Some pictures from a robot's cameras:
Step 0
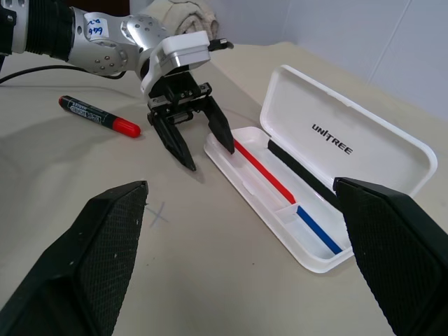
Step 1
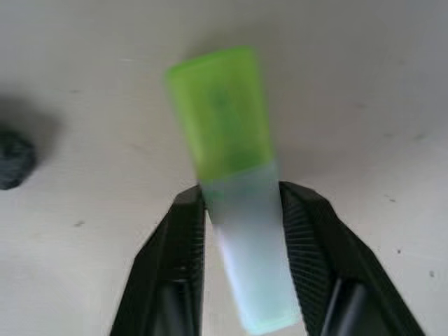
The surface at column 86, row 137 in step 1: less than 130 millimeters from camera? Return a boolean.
True
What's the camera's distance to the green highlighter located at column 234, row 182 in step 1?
82 millimeters
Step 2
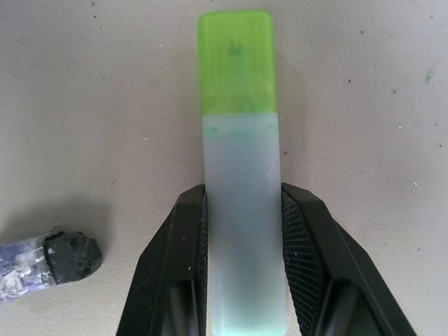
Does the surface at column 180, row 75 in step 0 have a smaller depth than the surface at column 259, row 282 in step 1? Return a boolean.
False
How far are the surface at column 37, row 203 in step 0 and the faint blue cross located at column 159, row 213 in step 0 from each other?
108 millimeters
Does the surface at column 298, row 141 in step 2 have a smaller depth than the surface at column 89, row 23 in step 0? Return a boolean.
True
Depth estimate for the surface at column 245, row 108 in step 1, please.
76 millimeters
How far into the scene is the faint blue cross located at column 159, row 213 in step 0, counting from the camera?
252 millimeters
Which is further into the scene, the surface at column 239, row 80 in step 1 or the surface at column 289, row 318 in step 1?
The surface at column 289, row 318 in step 1
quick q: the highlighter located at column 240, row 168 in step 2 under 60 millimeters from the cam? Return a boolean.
False
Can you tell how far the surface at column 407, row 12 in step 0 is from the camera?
606 millimeters
